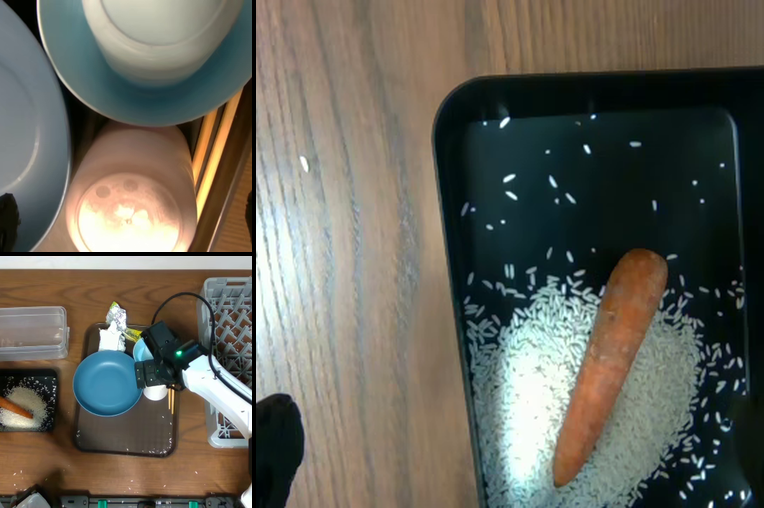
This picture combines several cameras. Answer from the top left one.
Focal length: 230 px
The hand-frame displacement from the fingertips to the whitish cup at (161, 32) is 1.2 cm to the right, 6.8 cm up and 1.6 cm forward.
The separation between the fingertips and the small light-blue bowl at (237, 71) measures 9.0 cm.
